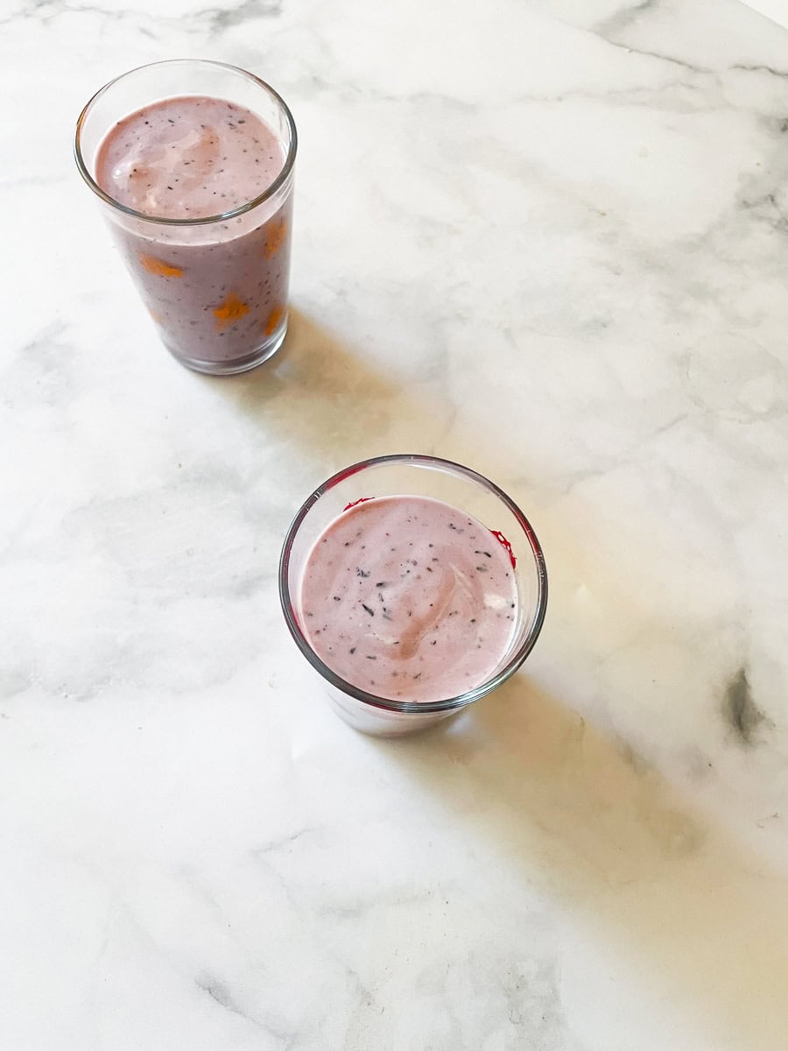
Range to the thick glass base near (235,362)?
Seen from the camera, the thick glass base near (235,362) lies at a depth of 579 mm.
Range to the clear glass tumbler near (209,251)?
Seen from the camera, the clear glass tumbler near (209,251) lies at a depth of 512 mm.
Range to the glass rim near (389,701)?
Seen from the camera, the glass rim near (389,701) lies at a depth of 459 mm.
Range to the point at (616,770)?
Seen from the camera, the point at (616,770) lies at a depth of 523 mm.
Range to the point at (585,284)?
Seen from the camera, the point at (585,284) lies at a depth of 615 mm.
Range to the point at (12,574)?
Seen from the camera, the point at (12,574) lies at a depth of 544 mm.
